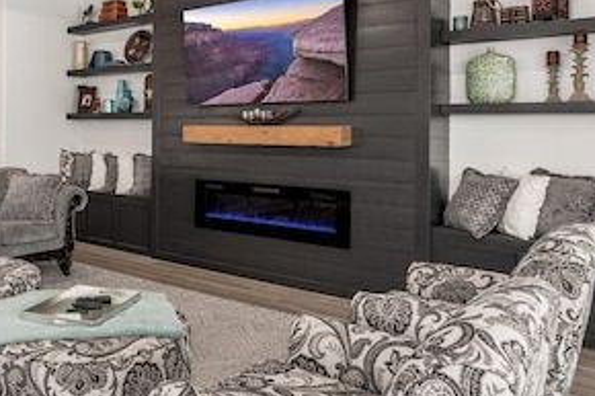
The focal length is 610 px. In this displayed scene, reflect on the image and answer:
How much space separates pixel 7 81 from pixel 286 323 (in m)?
3.85

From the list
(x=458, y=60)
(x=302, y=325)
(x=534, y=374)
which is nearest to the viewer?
(x=534, y=374)

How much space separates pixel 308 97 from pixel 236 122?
27.9 inches

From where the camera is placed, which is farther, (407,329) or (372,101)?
(372,101)

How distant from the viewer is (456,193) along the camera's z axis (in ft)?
14.9

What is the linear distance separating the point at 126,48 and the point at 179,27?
1080mm

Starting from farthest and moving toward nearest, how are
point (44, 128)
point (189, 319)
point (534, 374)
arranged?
1. point (44, 128)
2. point (189, 319)
3. point (534, 374)

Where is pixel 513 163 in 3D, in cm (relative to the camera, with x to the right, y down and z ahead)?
(141, -27, 463)

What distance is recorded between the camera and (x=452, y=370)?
1.29 metres

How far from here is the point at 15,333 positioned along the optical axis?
7.32 ft

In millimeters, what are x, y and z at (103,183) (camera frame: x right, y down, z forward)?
(-2016, -140, 6148)

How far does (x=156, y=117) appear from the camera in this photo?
18.5 feet

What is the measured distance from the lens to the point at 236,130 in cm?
510

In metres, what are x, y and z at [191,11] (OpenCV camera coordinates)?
(-0.93, -1.66, 5.25)

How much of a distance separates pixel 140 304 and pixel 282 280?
242cm

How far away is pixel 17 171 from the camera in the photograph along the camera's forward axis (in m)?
5.06

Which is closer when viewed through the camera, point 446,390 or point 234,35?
point 446,390

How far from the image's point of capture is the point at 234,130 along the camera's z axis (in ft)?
16.7

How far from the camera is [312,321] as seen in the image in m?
2.34

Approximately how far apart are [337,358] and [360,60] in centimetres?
288

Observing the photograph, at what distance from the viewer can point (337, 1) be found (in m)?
4.54

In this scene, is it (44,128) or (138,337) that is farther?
(44,128)

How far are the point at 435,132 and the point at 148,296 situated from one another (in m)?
2.49
